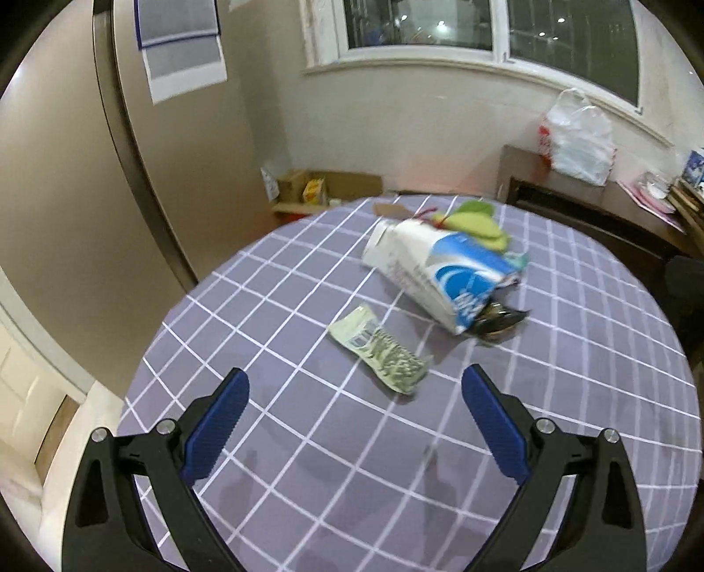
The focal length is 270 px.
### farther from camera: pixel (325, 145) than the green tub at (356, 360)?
I can't see the green tub here.

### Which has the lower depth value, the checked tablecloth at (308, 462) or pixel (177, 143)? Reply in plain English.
The checked tablecloth at (308, 462), it seems.

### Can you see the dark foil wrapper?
Yes

